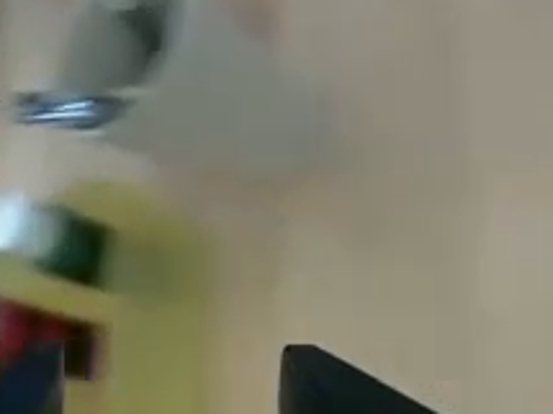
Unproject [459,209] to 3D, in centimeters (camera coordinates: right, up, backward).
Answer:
(6.8, -0.1, -34.8)

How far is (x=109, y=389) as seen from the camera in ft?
1.11

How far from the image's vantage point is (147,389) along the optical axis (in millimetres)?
361

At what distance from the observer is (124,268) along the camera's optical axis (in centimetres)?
36.8

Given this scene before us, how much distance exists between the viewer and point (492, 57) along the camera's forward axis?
362 millimetres

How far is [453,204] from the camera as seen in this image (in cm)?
35.0

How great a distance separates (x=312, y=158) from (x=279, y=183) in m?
0.02

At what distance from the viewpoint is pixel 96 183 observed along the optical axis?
15.30 inches

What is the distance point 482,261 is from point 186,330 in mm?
139

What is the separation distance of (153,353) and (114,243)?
0.174 ft

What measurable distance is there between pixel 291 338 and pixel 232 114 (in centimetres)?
10.2

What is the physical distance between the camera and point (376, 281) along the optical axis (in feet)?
1.18

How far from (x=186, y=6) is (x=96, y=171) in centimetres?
20.6

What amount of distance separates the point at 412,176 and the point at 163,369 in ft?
0.45

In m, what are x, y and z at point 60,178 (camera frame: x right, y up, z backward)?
(-0.140, 0.019, -0.527)

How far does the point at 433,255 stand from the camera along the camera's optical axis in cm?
34.8

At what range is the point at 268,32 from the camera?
44.7 cm

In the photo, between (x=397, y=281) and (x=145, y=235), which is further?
(x=145, y=235)

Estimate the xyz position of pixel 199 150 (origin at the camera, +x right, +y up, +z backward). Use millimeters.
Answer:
(-34, 24, -360)
